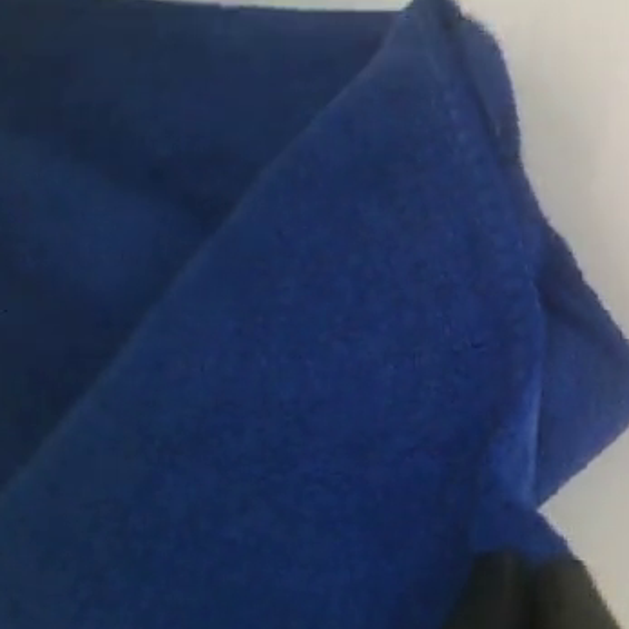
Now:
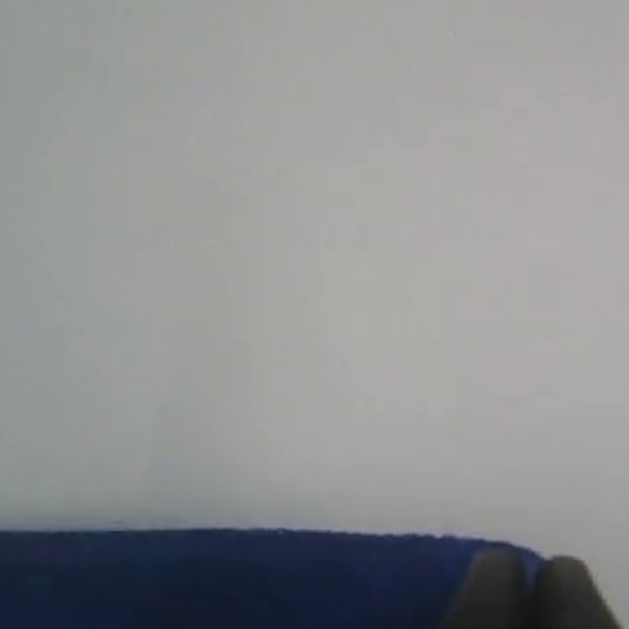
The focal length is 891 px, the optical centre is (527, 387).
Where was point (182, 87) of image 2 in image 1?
out of view
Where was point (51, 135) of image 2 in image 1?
out of view
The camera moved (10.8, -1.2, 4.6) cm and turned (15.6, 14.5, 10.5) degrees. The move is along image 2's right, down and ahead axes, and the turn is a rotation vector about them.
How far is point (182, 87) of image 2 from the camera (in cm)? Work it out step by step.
In image 1: out of view, so can't triangulate
Depth ≈ 22.4 cm
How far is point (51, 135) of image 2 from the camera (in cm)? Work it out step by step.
In image 1: out of view, so can't triangulate
Depth ≈ 21.3 cm
